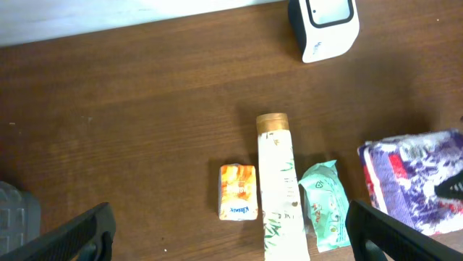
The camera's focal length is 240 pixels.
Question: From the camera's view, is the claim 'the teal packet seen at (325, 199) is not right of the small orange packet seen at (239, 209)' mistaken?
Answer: yes

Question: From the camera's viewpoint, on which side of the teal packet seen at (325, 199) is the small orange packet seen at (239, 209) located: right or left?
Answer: left

